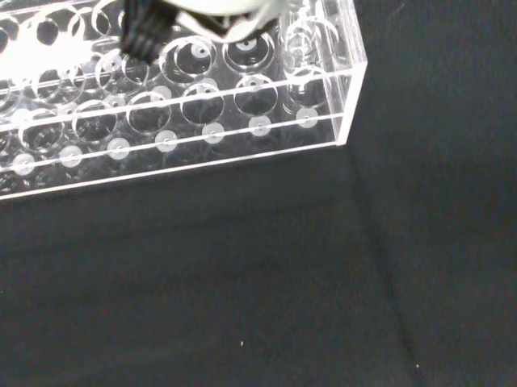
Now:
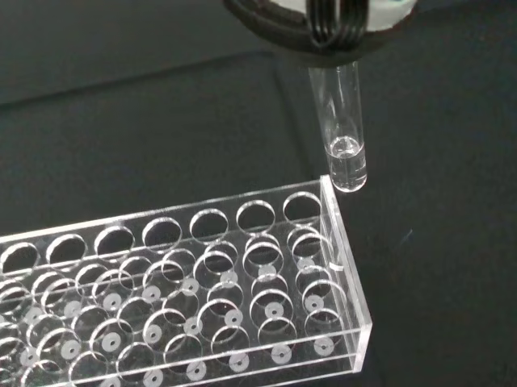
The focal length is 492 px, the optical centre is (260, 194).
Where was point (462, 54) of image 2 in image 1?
out of view
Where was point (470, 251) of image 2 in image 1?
[484, 17]
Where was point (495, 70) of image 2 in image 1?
out of view
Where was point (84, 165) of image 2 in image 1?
out of view
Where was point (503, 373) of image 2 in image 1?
[501, 146]
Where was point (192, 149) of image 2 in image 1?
out of view
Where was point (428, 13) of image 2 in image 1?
out of view
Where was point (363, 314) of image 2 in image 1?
[357, 51]
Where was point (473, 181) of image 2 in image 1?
out of view
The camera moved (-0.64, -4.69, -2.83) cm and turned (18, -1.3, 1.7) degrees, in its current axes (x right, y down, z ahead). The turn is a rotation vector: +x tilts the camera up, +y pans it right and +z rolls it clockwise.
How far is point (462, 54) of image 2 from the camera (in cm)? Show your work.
Match in image 1: out of view, so can't triangulate
Estimated depth ≈ 40.1 cm
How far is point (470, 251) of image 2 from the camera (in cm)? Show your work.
Match in image 1: (484, 17)
Lens distortion: small
Corrected for the turn = (484, 17) rotated by (-18, 1.3, -1.7) degrees = (481, 171)
Disparity in y = 171 - 251 = -80 px
Pixels from centre = 171 - 194 = -23 px
Depth = (focal length · move down - pixels from centre · move ahead) / disparity = (492 · (-4.69) - (-23) · (-2.83)) / (-80) = (-2307.48 - 65.09) / (-80) = -2372.57 / (-80) = 29.7 cm
